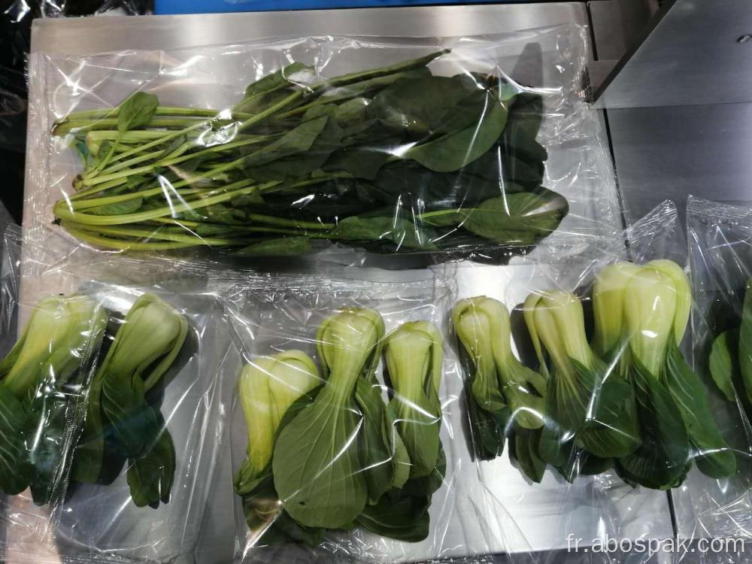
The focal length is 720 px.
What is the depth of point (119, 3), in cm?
77.0
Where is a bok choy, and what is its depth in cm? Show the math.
Pixel: (133, 402)
Edges: (134, 503), (150, 294)
Apparent size = √((150 − 134)² + (503 − 294)²) = 210 px
True size ≈ 15.5 cm
Depth = focal length × true size / apparent size = 720 × 15.5 / 210 = 53.1 cm
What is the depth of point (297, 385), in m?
0.526
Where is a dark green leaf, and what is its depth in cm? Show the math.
Pixel: (320, 464)
Edges: (320, 526), (325, 386)
Apparent size = √((325 − 320)² + (526 − 386)²) = 140 px
True size ≈ 9.7 cm
Depth = focal length × true size / apparent size = 720 × 9.7 / 140 = 49.9 cm
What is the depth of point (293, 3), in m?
0.728
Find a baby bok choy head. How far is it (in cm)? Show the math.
Pixel: (658, 373)
Edges: (626, 262), (680, 481)
Apparent size = √((680 − 626)² + (481 − 262)²) = 226 px
True size ≈ 17.0 cm
Depth = focal length × true size / apparent size = 720 × 17.0 / 226 = 54.2 cm
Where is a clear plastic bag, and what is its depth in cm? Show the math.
Pixel: (334, 161)
Edges: (31, 134), (604, 152)
Apparent size = √((604 − 31)² + (152 − 134)²) = 573 px
True size ≈ 45.0 cm
Depth = focal length × true size / apparent size = 720 × 45.0 / 573 = 56.5 cm
